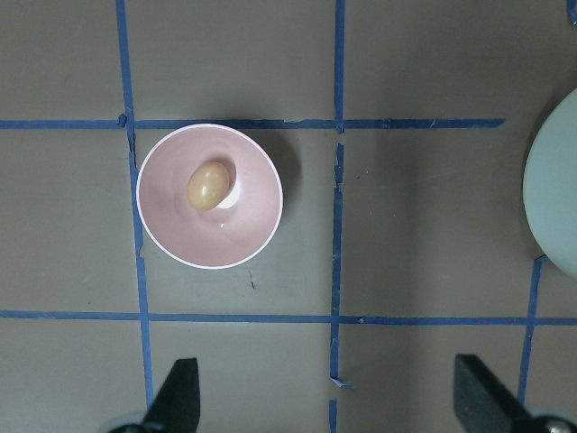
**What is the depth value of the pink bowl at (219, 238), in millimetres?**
477 mm

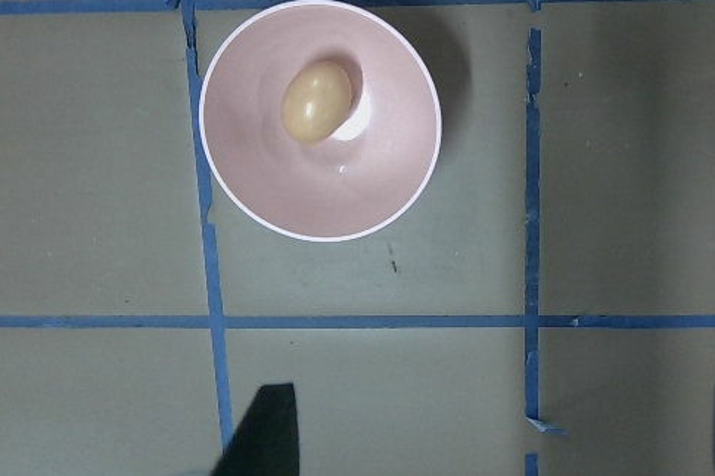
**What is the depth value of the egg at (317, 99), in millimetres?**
449 mm

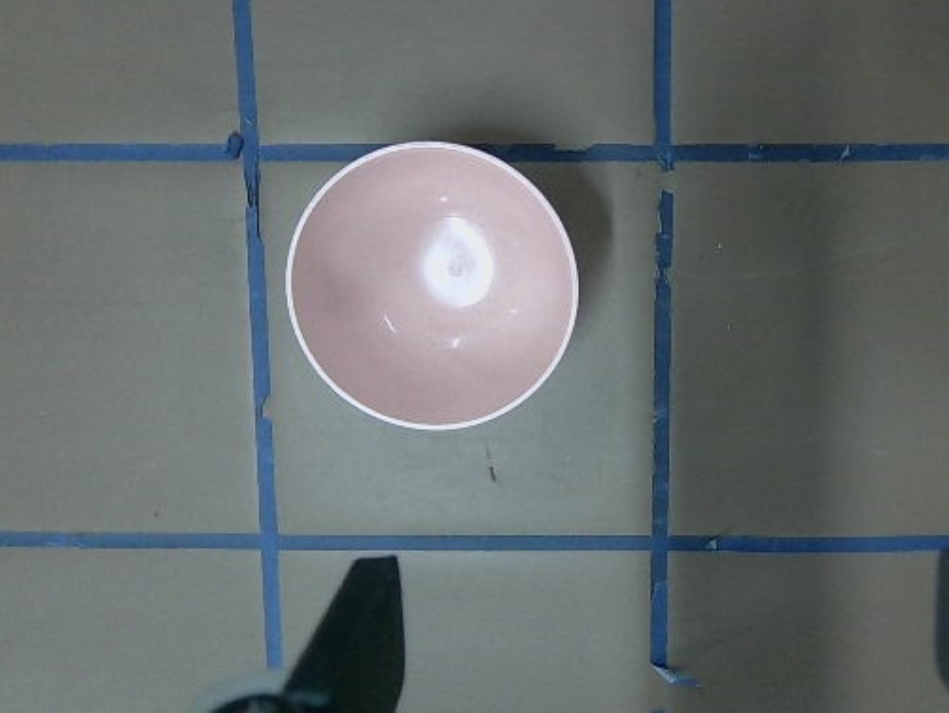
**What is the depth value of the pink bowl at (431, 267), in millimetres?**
510 mm

